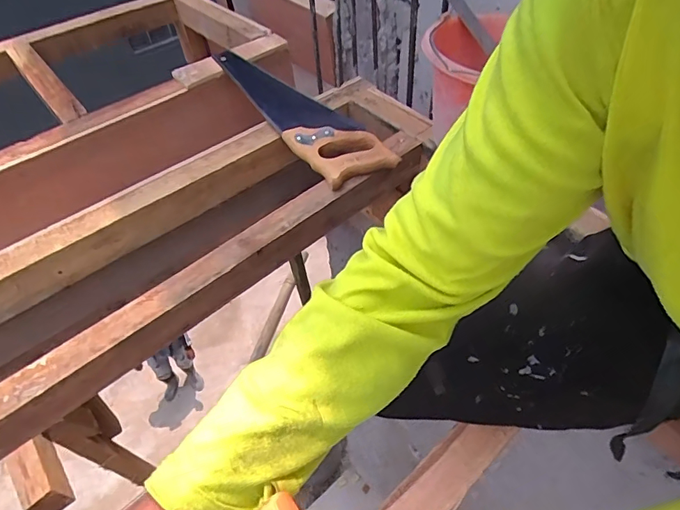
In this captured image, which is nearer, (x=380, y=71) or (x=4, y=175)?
(x=4, y=175)

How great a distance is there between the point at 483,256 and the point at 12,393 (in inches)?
21.35

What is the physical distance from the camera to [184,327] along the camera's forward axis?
0.61 meters

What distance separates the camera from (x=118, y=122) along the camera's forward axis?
89.7cm

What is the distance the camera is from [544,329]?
401 millimetres

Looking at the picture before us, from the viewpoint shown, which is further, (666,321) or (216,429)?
(666,321)

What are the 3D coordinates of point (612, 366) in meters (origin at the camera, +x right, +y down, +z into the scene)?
(0.235, 0.096, 0.387)

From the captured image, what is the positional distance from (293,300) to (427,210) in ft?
6.90

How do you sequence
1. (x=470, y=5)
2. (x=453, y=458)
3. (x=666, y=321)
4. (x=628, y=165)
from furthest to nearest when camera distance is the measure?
(x=470, y=5) → (x=453, y=458) → (x=666, y=321) → (x=628, y=165)

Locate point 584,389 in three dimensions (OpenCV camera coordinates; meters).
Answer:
(0.217, 0.119, 0.397)

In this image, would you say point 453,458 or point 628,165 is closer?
point 628,165

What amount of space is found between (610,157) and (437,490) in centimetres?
34.2

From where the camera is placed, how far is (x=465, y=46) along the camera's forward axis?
0.78 m

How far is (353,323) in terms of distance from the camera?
0.901ft

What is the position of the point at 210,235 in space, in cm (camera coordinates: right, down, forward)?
(-25.3, -3.7, 87.5)

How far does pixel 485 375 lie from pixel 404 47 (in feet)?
2.79

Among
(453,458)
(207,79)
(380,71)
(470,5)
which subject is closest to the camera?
(453,458)

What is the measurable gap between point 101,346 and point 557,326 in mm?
503

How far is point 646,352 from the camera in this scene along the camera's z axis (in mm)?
378

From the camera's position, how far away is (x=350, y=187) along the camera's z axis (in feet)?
2.32

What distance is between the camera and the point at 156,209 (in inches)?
28.67

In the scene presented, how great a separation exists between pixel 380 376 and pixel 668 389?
0.28 meters

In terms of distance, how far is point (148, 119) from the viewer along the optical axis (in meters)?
0.94
